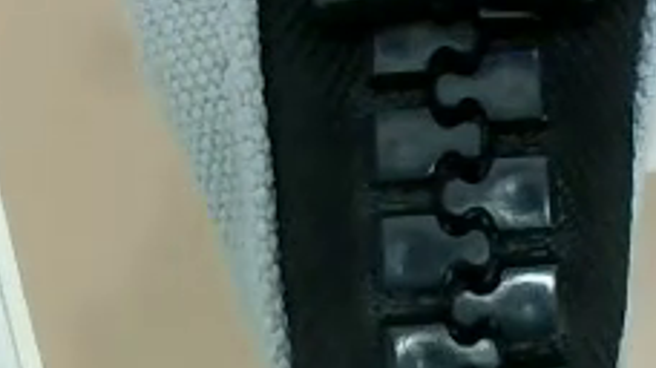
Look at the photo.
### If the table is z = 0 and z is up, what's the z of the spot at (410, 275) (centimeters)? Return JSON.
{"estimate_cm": 25}

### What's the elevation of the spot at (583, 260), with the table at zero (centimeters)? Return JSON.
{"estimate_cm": 24}

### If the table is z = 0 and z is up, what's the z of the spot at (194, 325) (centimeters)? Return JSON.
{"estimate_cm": 0}

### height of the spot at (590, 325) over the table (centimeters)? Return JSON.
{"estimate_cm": 25}

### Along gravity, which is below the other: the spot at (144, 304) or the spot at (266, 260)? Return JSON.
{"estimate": "spot at (144, 304)"}

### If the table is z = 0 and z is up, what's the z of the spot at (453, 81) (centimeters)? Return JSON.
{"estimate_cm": 24}

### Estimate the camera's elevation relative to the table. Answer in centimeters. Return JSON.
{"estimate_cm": 32}

